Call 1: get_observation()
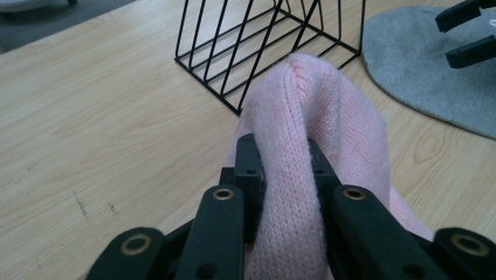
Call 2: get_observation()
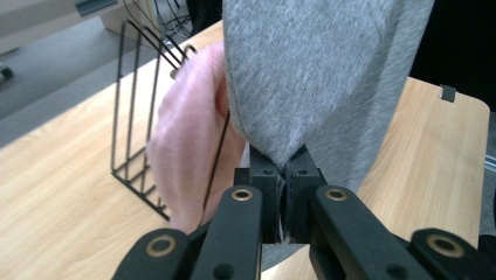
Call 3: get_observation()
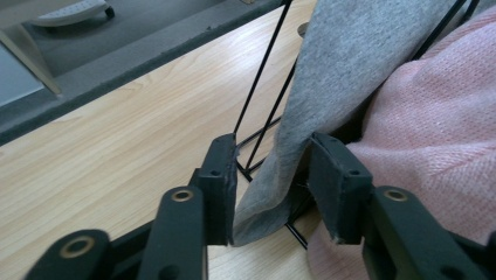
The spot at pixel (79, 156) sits 27.3 centimeters from the camera.
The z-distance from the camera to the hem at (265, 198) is 15.1 centimeters.
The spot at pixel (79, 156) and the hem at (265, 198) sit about 23.0 centimeters from each other.
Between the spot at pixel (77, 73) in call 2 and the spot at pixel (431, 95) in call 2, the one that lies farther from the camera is the spot at pixel (77, 73) in call 2.
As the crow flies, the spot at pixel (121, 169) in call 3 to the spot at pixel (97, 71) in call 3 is 119.8 centimeters.
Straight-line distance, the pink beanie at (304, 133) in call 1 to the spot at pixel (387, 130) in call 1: 22.7 centimeters.
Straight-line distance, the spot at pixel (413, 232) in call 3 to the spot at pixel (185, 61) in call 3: 35.0 centimeters.
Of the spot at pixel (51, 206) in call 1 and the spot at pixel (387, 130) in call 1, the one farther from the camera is the spot at pixel (387, 130) in call 1.
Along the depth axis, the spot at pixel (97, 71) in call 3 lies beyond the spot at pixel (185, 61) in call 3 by 87.6 centimeters.
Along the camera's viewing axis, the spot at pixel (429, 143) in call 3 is 9.3 centimeters out.
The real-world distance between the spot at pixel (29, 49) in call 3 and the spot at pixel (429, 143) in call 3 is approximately 154.4 centimeters.
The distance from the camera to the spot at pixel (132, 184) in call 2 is 33.6 centimeters.
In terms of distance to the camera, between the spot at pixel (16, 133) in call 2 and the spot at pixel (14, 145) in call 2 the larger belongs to the spot at pixel (16, 133) in call 2.
